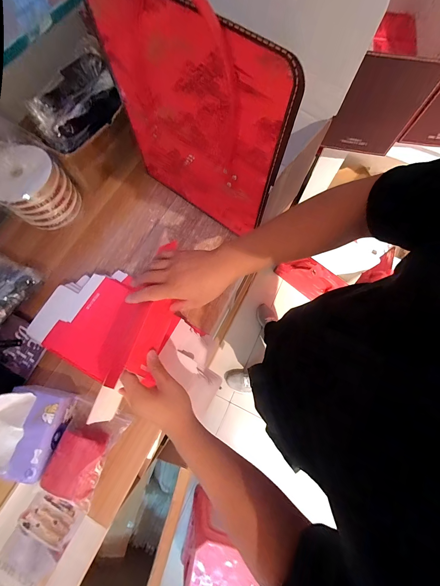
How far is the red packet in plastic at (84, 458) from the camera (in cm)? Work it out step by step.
Endpoints: (118, 413), (73, 503)
Actual size ≈ 18.4 cm
Size in the image = √((118 − 73)² + (503 − 413)²) = 101 px
Focal length ≈ 240 px
Distance = focal length × actual size ÷ size in the image = 240 × 18.4 ÷ 101 = 43.7 cm
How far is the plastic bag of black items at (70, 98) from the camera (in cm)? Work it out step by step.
Endpoints: (36, 131), (110, 72)
Actual size ≈ 21.1 cm
Size in the image = √((110 − 36)² + (131 − 72)²) = 95 px
Distance = focal length × actual size ÷ size in the image = 240 × 21.1 ÷ 95 = 53.3 cm
